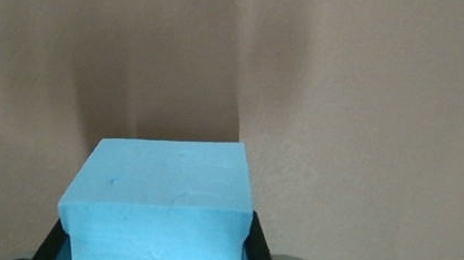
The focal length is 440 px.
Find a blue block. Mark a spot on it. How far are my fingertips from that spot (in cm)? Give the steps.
Where the fingertips would meet: at (159, 247), depth ≈ 16.4 cm
Blue block: at (157, 212), depth ≈ 13.2 cm
Ahead = object depth - fingertip depth = 13.2 - 16.4 = -3.2 cm
Right of the fingertips ≈ 0.1 cm
Down from the fingertips ≈ -2.3 cm
Total distance = √(ahead² + right² + down²) = √((-3.2)² + 0.1² + (-2.3)²) = 3.9 cm
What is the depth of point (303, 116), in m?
0.19
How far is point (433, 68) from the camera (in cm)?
18.3
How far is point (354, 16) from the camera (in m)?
0.18
